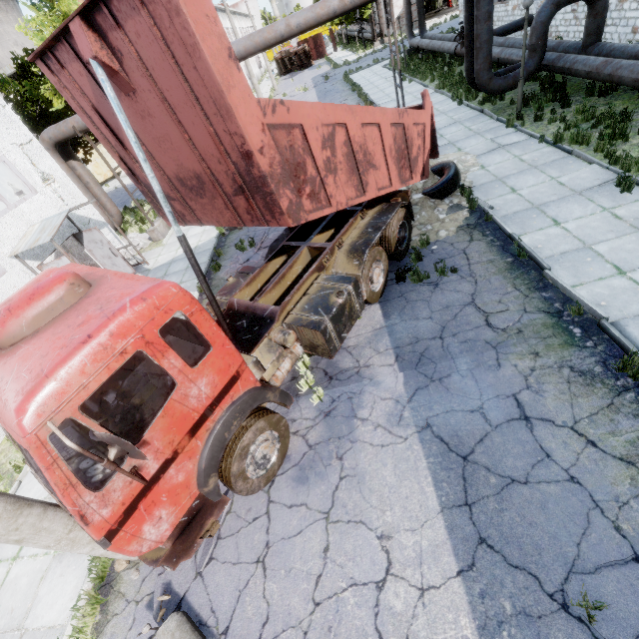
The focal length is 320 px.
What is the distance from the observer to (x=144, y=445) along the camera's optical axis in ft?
10.7

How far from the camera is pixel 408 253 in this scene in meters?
7.96

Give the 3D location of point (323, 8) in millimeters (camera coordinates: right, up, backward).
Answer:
(147, 10145, -10422)

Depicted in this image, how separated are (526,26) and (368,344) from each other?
1203 cm

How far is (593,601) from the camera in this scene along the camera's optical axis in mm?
3295

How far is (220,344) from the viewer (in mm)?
3832

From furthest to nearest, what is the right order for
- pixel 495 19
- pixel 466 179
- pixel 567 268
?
pixel 495 19, pixel 466 179, pixel 567 268

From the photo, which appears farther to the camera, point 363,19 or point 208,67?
point 363,19

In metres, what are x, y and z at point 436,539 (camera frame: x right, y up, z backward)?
(1.50, -2.82, -4.09)

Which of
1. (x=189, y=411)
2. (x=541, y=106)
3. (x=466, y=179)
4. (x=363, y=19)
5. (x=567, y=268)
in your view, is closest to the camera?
(x=189, y=411)

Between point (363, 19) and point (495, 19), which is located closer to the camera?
point (495, 19)

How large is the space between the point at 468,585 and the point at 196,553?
3.85 meters

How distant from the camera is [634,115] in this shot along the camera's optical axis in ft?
31.7

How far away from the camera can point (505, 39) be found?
637 inches

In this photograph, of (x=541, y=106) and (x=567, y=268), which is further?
(x=541, y=106)

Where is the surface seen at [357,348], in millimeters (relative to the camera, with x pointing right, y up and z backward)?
(809, -620, -6723)

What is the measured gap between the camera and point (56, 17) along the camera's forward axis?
1367 cm

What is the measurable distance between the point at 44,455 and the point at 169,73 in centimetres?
385

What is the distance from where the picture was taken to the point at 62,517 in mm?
4066

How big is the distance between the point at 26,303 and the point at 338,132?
14.9 ft

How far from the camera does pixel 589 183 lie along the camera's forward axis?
8.04 m

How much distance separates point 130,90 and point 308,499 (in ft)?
19.7

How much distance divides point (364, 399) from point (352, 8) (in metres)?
12.6
